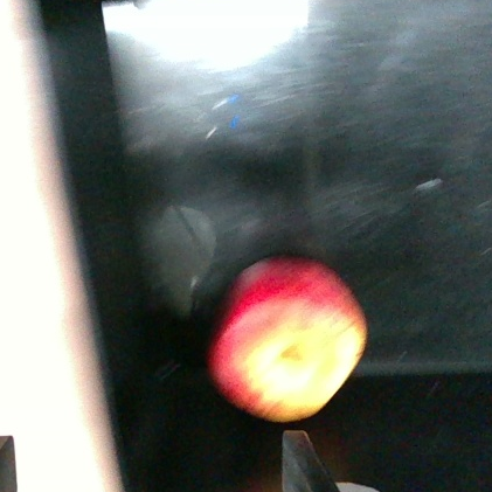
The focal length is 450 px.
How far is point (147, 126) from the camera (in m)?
0.234
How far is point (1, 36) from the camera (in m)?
0.225
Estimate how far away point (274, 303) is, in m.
0.200
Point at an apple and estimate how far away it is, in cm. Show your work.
Pixel: (289, 340)
Edge pixels: (225, 308), (350, 370)
Span in pixels = √((350 − 225)² + (370 − 308)²) = 140 px
Actual span ≈ 6.4 cm
Distance from the camera = focal length × actual span / span in pixels = 450 × 6.4 / 140 = 20.6 cm
